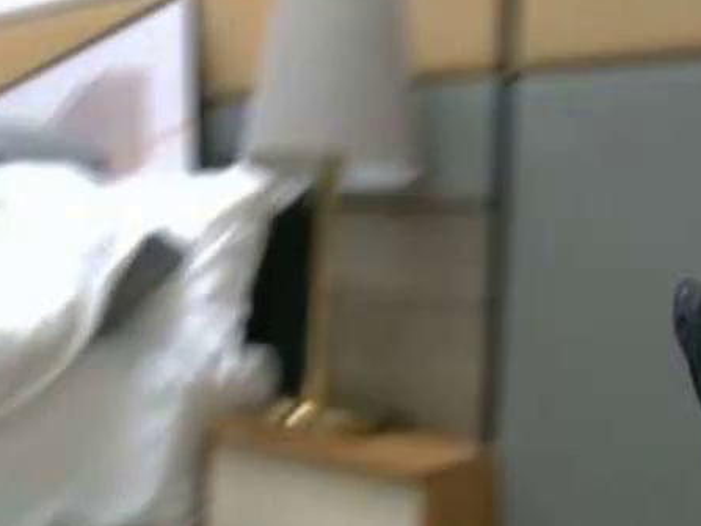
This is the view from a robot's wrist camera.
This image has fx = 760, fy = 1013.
Estimate the distance between the camera and the spot at pixel column 76, row 473. about 1.00 m
Can the camera see the lamp right now? (Y/N) Y
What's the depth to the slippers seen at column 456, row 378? no slippers visible
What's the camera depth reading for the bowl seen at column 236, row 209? bowl not visible
